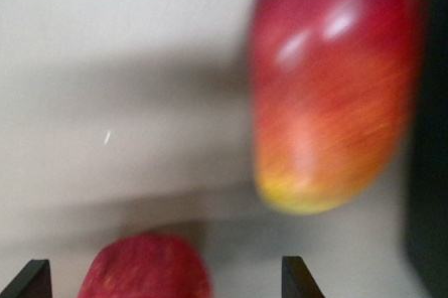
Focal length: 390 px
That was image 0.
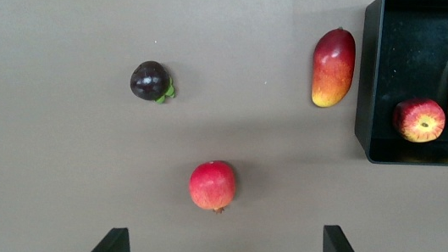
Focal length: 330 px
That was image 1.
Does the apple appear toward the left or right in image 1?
right
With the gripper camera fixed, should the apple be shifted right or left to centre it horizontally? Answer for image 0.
right
